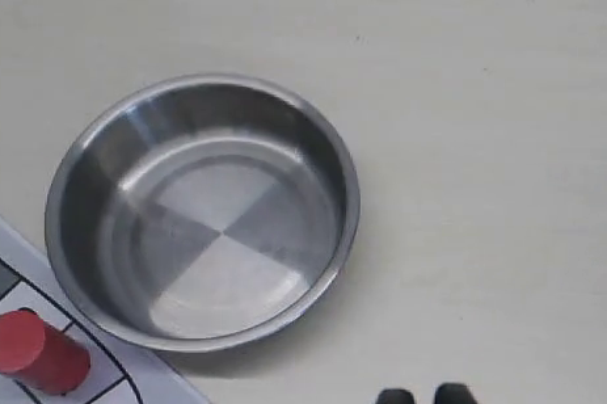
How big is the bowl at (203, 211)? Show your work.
Actual size: about 17.9 cm
Edge pixels: (46, 213), (358, 213)
Apparent size = 358 - 46 = 312 px
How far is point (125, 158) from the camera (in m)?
0.415
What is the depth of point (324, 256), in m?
0.410
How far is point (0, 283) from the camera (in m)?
0.400
